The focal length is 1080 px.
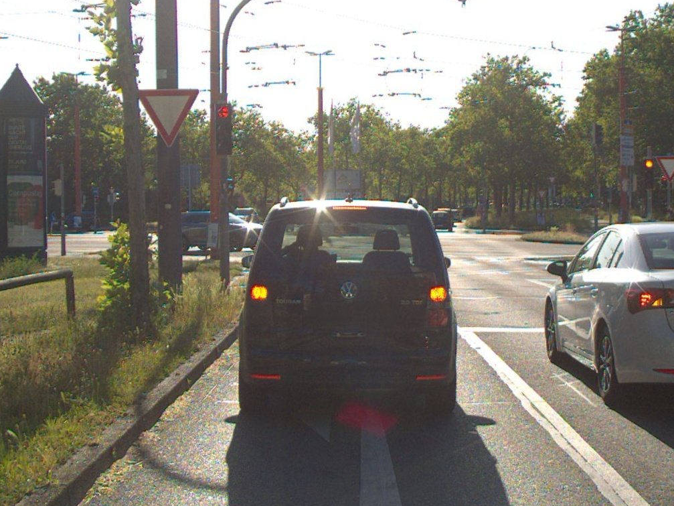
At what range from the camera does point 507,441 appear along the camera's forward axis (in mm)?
7496

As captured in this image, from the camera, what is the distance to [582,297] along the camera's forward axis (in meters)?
10.2

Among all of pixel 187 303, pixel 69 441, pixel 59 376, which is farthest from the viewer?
pixel 187 303

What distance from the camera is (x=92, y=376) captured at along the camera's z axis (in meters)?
8.68

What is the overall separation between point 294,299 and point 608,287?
288cm

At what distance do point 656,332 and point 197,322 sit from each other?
21.2 ft

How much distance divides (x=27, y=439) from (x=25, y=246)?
24.5 metres

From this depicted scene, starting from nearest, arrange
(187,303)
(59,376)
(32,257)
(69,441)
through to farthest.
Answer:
(69,441) < (59,376) < (187,303) < (32,257)

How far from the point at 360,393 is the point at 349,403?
319 mm

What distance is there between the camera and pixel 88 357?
953 centimetres

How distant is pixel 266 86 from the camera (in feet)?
108

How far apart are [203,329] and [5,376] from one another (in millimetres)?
5419

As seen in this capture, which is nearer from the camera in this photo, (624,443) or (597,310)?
(624,443)

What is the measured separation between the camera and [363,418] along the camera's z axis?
326 inches

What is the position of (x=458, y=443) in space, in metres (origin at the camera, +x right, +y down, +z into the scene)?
(0.84, 1.24, 7.44)

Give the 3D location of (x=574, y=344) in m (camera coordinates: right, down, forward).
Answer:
(2.37, 0.87, 10.78)

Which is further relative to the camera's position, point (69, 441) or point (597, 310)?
point (597, 310)

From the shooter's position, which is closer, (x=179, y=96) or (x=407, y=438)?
(x=407, y=438)

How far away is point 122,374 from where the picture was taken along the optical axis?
8742 mm

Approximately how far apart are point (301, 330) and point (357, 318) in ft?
1.41

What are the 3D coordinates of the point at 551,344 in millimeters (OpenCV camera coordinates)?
(2384, 969, 11988)

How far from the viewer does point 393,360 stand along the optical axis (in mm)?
7989

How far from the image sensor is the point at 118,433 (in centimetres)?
695
